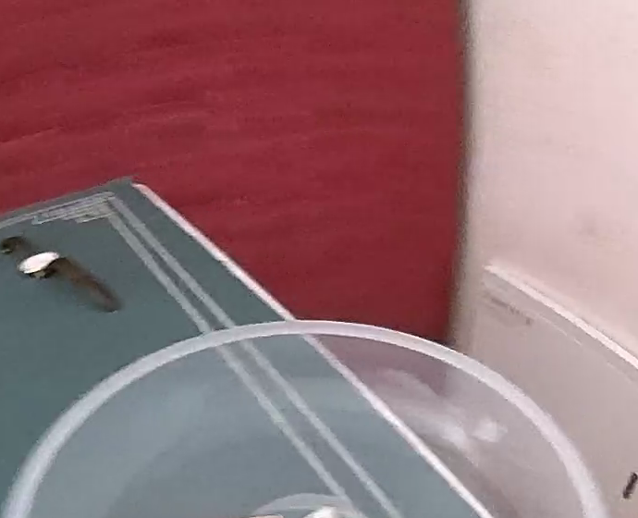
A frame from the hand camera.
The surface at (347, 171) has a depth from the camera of 30 inches.
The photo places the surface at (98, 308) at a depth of 14 inches.
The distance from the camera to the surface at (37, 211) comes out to 22 inches.
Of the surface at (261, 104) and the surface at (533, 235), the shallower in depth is the surface at (261, 104).
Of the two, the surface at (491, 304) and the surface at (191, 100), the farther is the surface at (491, 304).
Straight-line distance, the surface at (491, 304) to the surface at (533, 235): 6 inches.
